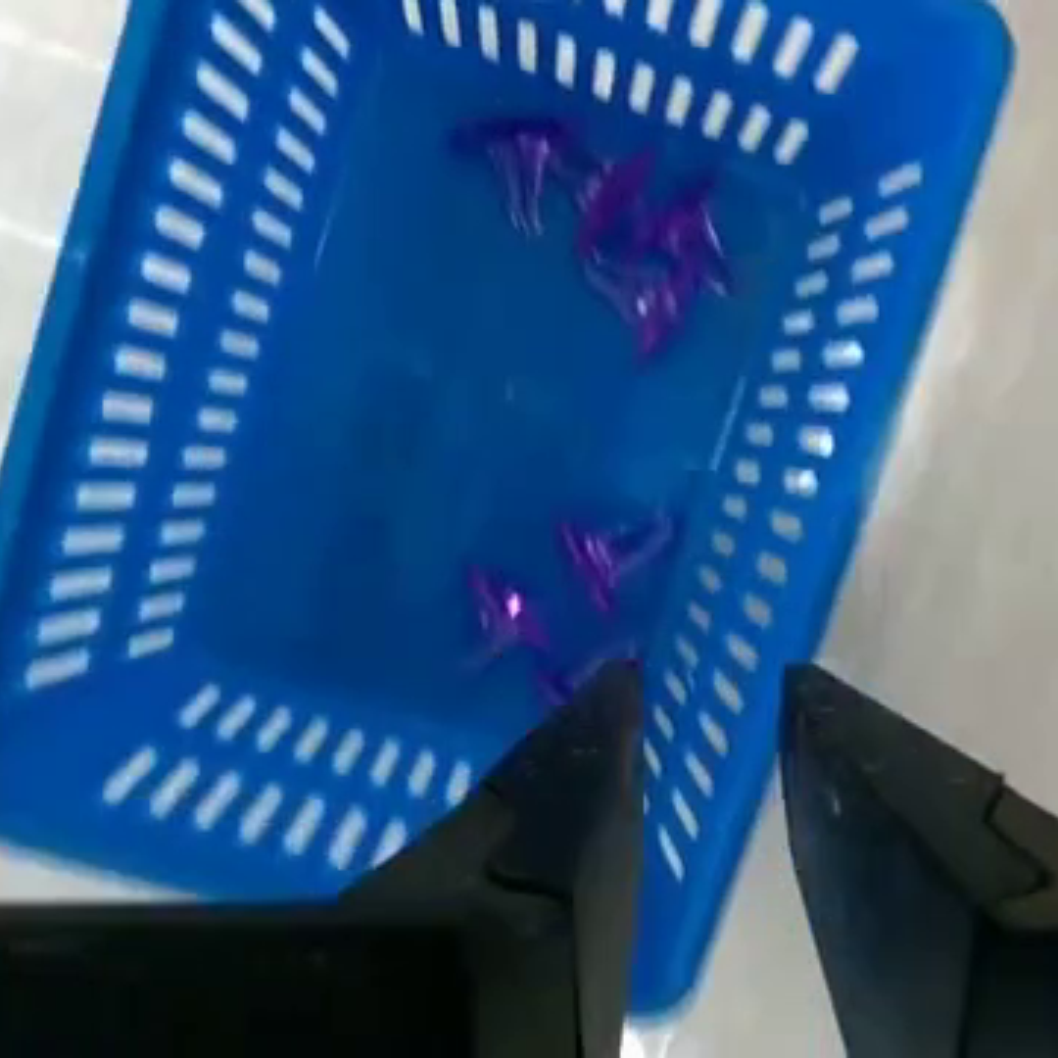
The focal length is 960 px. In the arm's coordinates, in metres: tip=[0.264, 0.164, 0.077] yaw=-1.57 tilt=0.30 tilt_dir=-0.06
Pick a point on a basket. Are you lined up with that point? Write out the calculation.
Basket: pixel (336, 395)
Going straight down, the gripper lands at: (679, 625)
Offset right in the picture ≈ -0.064 m
Offset up in the picture ≈ 0.043 m
Picture right, in the arm's axes = (cos(yaw), sin(yaw)) = (cos(-1.57), sin(-1.57)) = (0.001, -1.000)
Picture up, in the arm's axes = (-sin(yaw), cos(yaw)) = (1.000, 0.001)
Move = offset right × picture right + offset up × picture up = -0.064 × (0.001, -1.000) + 0.043 × (1.000, 0.001) = (0.043, 0.064) m
Target = tip + move = (0.264, 0.164) + (0.043, 0.064) = (0.307, 0.228) m
Distance to move = √(0.043² + 0.064²) = 0.077 m
Lined up (within 0.02 m)? 0.077 ≥ 0.02, so no
